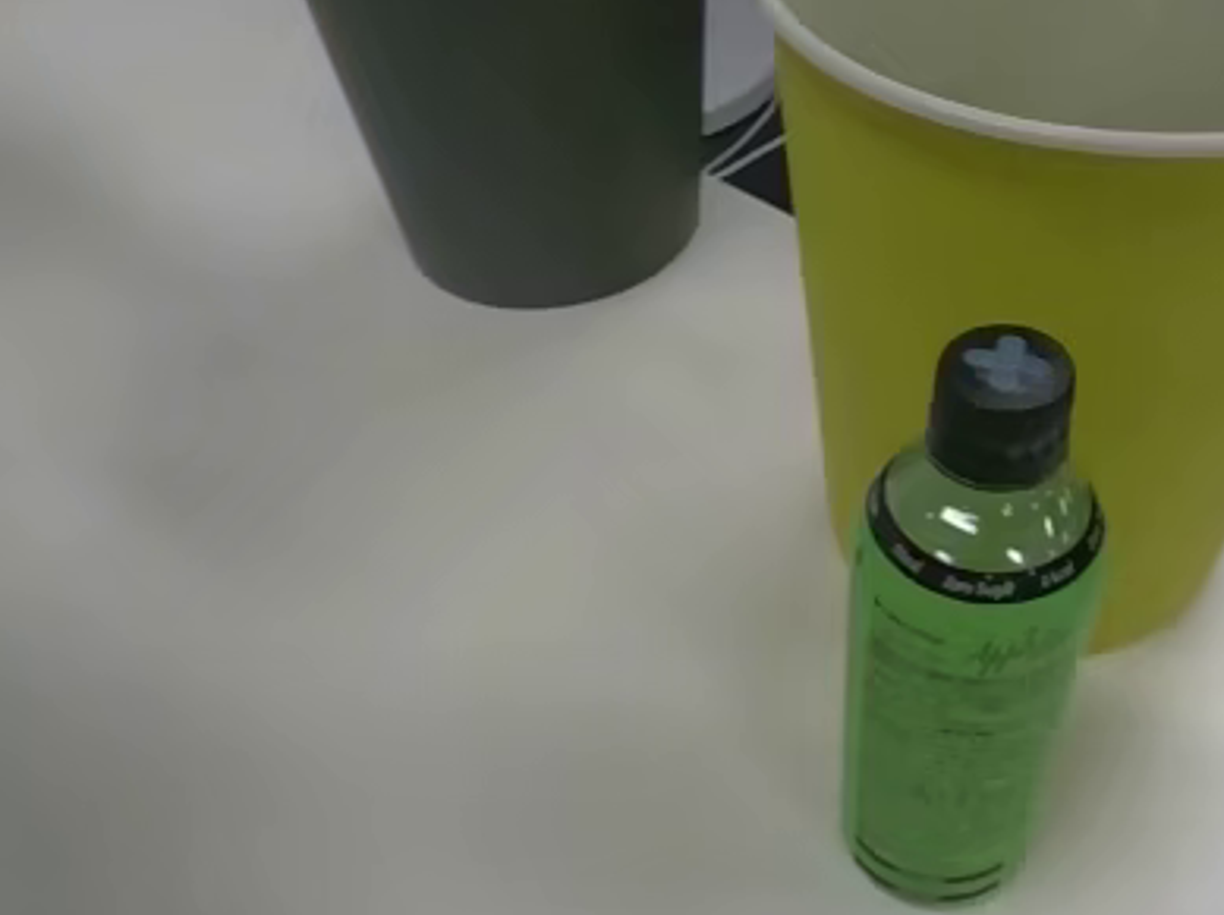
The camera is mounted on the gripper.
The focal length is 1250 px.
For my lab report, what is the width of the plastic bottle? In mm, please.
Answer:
58
